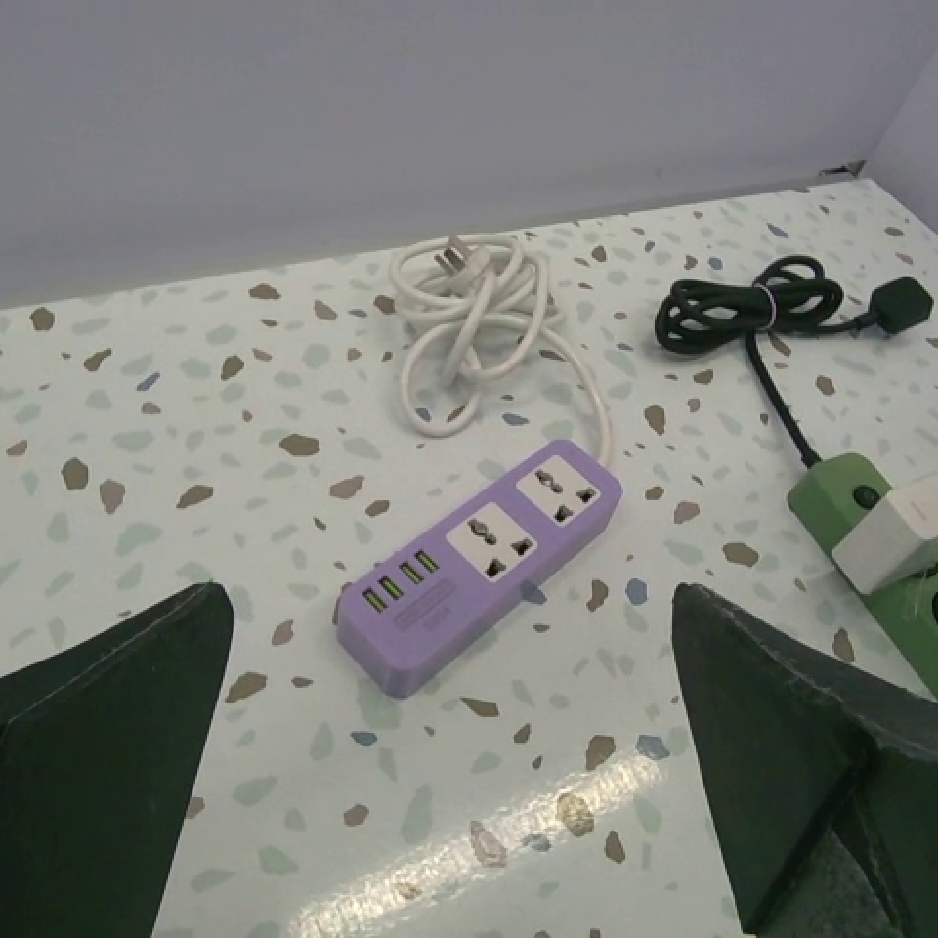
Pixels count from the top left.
Find the displacement vector from the gripper fingertips to the white plug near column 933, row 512, in centimeters, with components along the camera axes, x right, y down, z forward.
=> 21.3, -0.7, 20.2
Give the vector from the gripper fingertips to the green power strip in centimeters, in the camera frame with x right, y down, z forward.
=> 20.5, -1.7, 27.8
